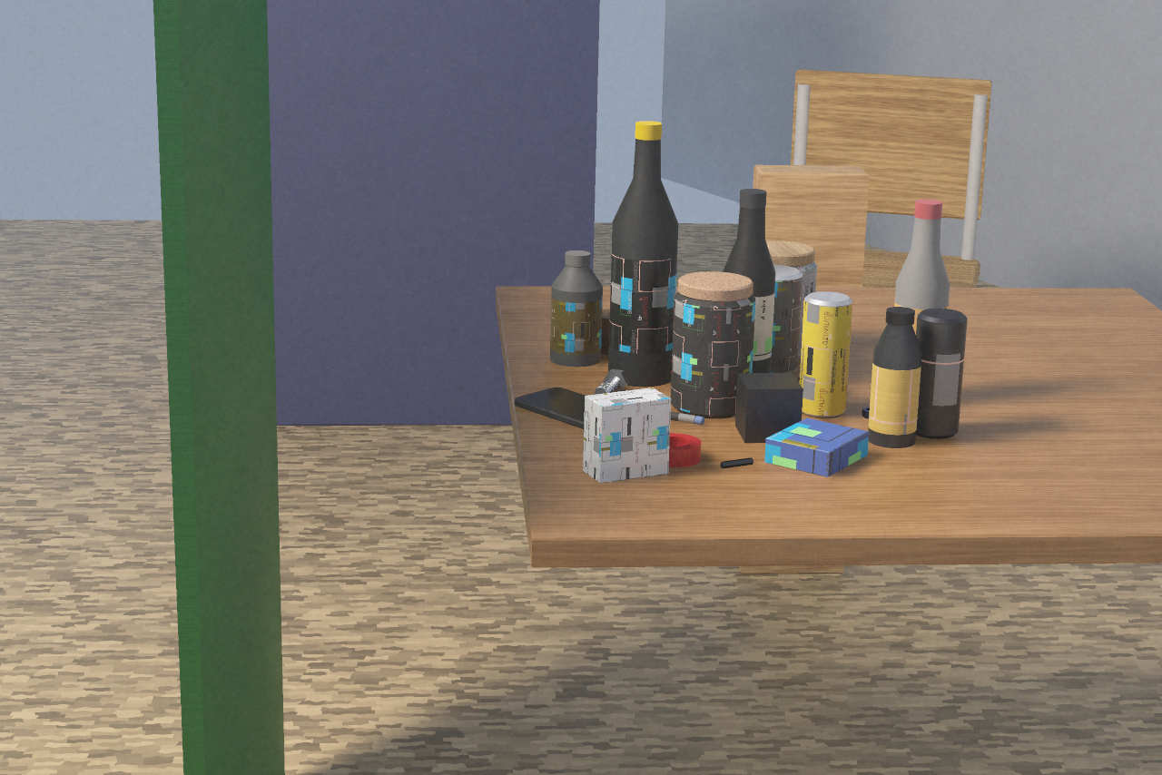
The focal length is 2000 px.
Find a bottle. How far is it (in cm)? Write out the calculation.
Location: (576, 313)
Edges: (575, 366), (577, 251)
Size in pixels = sqrt((577 - 575)**2 + (366 - 251)**2) = 115 px
Real size ~ 13.8 cm
Depth = focal length * real size / size in pixels = 2000 * 13.8 / 115 = 240.0 cm
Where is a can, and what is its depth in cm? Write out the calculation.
Location: (825, 354)
Edges: (801, 353), (848, 356)
Size in pixels = sqrt((848 - 801)**2 + (356 - 353)**2) = 47 px
Real size ~ 5.2 cm
Depth = focal length * real size / size in pixels = 2000 * 5.2 / 47 = 221.3 cm
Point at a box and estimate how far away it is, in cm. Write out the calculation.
Location: (816, 446)
Edges: (769, 437), (862, 457)
Size in pixels = sqrt((862 - 769)**2 + (457 - 437)**2) = 95 px
Real size ~ 10.1 cm
Depth = focal length * real size / size in pixels = 2000 * 10.1 / 95 = 212.6 cm
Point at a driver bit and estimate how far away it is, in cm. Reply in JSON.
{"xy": [736, 463], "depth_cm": 205.0}
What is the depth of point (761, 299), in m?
2.27
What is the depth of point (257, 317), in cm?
247.6
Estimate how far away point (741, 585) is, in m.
3.76
